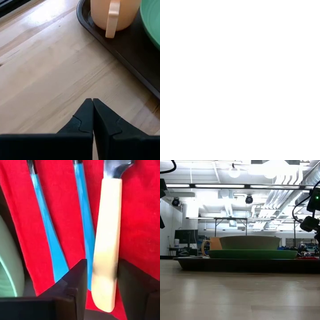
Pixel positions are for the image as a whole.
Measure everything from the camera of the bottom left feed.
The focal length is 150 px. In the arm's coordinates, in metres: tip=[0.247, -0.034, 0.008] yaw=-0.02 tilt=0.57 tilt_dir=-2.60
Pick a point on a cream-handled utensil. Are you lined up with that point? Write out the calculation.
Cream-handled utensil: at (105, 238)
Spot straight below the gripper: (101, 264)
Error right in the image ≈ 0.001 m
Error up in the image ≈ 0.022 m
Image right, in the arm's axes = (cos(yaw), sin(yaw)) = (cos(-0.02), sin(-0.02)) = (1.000, -0.020)
Image up, in the arm's axes = (-sin(yaw), cos(yaw)) = (0.020, 1.000)
Move = error right * image right + error up * image up = 0.001 * (1.000, -0.020) + 0.022 * (0.020, 1.000) = (0.001, 0.022) m
New position = tip + move = (0.247, -0.034) + (0.001, 0.022) = (0.248, -0.012) m
Distance to move = sqrt(0.001^2 + 0.022^2) = 0.022 m
Lined up (within 0.02 m)? 0.022 >= 0.02, so no
